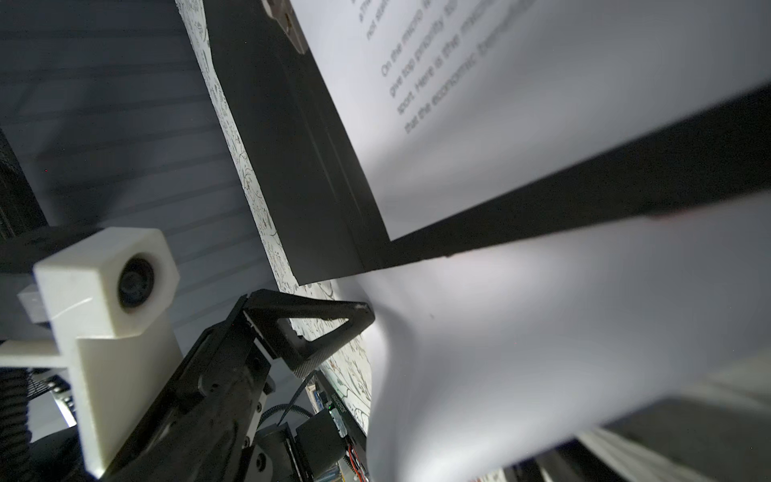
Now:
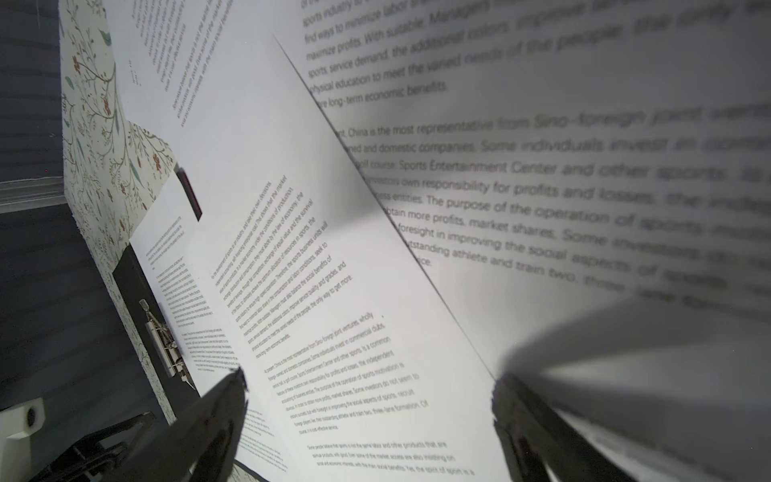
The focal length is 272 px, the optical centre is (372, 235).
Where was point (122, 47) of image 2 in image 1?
out of view
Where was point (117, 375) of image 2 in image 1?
[223, 202]
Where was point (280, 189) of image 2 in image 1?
out of view
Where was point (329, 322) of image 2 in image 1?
out of view
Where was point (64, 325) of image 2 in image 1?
[172, 133]
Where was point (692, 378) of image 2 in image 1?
out of view
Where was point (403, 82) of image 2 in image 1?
out of view
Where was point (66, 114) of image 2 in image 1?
out of view
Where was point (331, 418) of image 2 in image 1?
out of view
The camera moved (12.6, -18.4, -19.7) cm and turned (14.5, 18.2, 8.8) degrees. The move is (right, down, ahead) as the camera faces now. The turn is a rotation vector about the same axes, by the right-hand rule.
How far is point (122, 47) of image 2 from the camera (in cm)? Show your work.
Same point in image 1: out of view, so can't triangulate
Depth by eye ≈ 21.1 cm
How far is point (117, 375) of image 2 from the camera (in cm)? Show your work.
Same point in image 1: (223, 202)
Lens distortion: small, but non-square pixels can throw off triangulation
Depth by eye ≈ 64.5 cm
